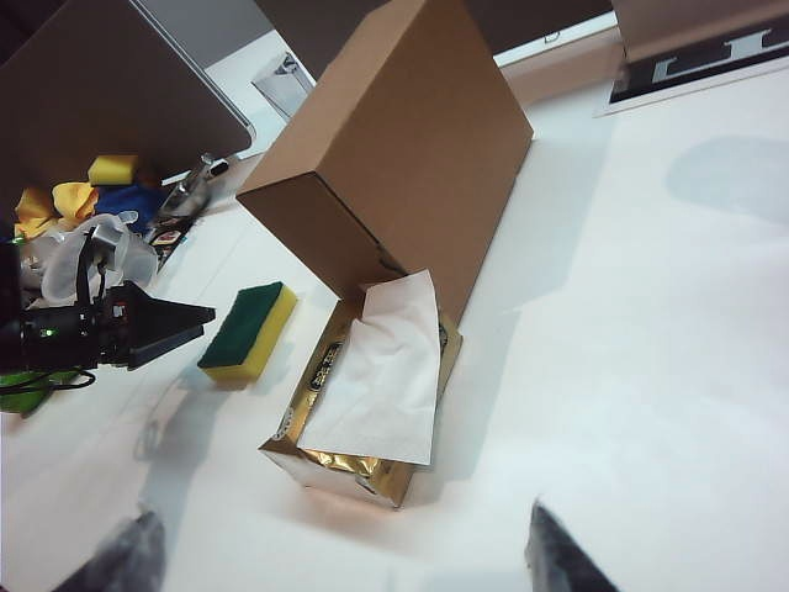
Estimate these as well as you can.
Prompt: Checking: how far is the box at [385, 181] from my camera right now? Answer in a sentence.
Response: From where the picture was taken, the box at [385, 181] is about 0.380 m away.

Prompt: Work out how long the sponge at [237, 354] is. Answer in a sentence.
Response: The longest side of the sponge at [237, 354] is approximately 0.114 m.

Prompt: What's the camera's distance to the tissue pack at [365, 477]? Answer in a sentence.
Response: In this image, the depth of the tissue pack at [365, 477] is roughly 0.336 m.

